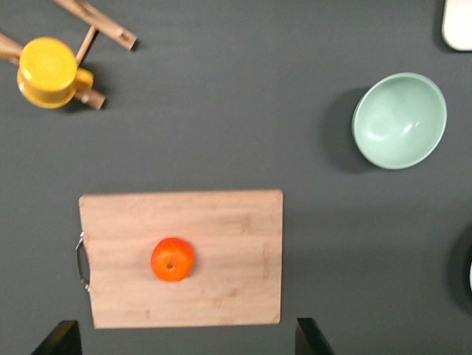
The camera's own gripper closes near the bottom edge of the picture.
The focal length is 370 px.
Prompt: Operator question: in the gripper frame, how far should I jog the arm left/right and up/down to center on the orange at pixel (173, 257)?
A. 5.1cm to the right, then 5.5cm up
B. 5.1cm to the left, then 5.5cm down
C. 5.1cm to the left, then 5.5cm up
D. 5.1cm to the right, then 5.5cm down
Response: B

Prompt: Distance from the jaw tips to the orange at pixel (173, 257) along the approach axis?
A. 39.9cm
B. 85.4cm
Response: A

